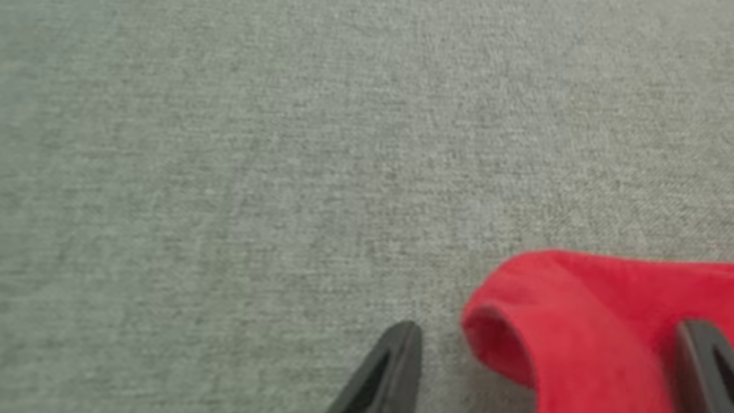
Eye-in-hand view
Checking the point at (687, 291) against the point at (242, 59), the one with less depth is the point at (687, 291).
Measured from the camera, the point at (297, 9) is 184 millimetres away.
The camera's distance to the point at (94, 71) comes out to 159 millimetres.
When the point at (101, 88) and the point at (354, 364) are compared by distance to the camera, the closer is the point at (354, 364).
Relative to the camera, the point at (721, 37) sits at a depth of 186 millimetres.
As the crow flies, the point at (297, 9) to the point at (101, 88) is 55 millimetres.
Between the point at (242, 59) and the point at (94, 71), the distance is 30 millimetres.
